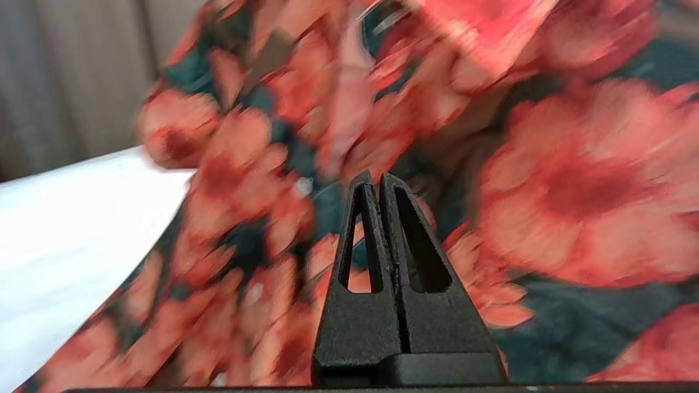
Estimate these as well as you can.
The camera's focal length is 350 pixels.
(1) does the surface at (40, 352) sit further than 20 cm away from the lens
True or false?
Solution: True
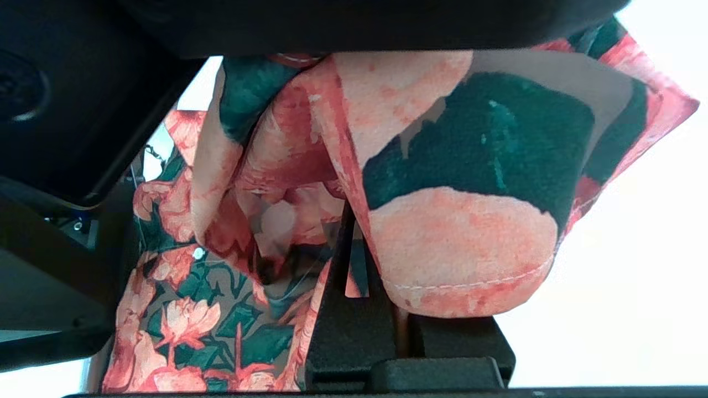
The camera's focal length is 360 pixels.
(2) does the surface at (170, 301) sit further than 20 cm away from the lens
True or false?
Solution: True
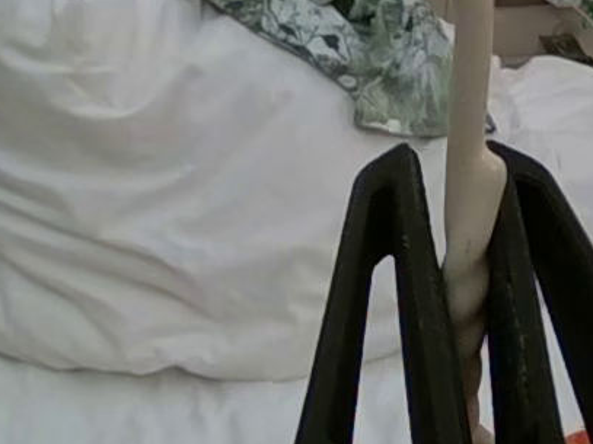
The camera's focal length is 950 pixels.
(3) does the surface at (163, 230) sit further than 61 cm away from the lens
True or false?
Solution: True
